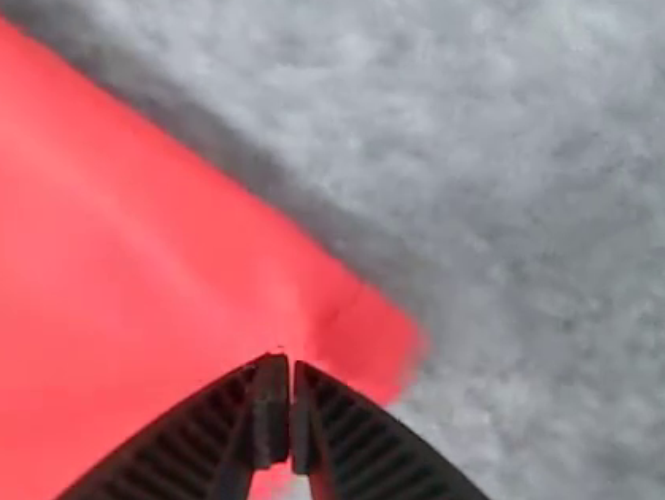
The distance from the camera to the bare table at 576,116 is 0.13 m.
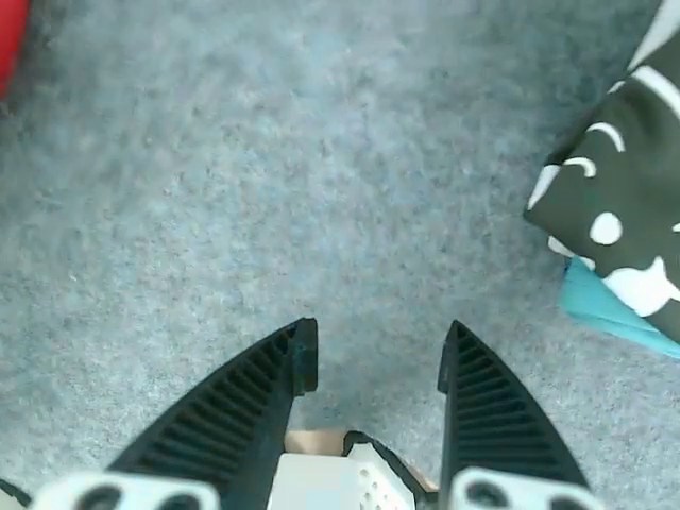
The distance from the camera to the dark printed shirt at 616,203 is 0.16 m.
